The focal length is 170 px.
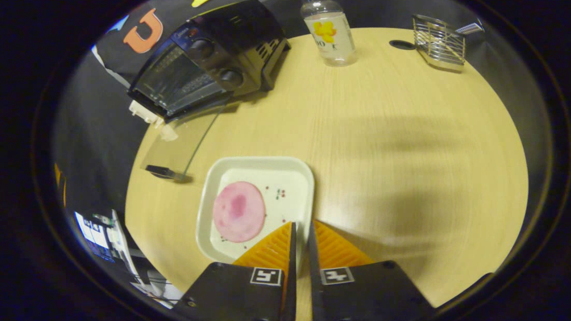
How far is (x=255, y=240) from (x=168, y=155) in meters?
0.304

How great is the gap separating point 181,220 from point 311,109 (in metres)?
0.273

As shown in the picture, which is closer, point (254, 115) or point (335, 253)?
point (335, 253)

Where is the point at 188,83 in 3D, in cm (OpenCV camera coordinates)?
(-24.9, -21.6, 32.0)

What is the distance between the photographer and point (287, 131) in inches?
7.68

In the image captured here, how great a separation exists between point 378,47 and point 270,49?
199 millimetres

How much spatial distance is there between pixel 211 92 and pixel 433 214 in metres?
0.366

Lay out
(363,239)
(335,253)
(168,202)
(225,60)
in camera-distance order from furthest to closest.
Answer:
(168,202)
(225,60)
(363,239)
(335,253)

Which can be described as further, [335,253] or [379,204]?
[379,204]

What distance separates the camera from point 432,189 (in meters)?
0.100

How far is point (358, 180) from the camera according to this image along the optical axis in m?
0.136

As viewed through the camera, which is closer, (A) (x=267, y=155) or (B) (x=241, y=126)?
(A) (x=267, y=155)

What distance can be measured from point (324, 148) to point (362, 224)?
92 millimetres

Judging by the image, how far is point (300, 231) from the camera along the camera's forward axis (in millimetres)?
134

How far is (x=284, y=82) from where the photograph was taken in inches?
9.57

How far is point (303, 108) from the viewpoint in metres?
0.201

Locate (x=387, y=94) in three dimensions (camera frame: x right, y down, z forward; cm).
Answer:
(12.1, -9.1, 15.7)

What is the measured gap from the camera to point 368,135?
149 millimetres

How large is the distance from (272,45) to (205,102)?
6.93 inches

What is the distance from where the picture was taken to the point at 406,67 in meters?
0.158

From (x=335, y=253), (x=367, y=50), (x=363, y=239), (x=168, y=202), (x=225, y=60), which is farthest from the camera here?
(x=168, y=202)

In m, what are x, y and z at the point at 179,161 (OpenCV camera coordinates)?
(-0.209, 0.002, 0.278)

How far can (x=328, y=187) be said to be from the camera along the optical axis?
0.146m
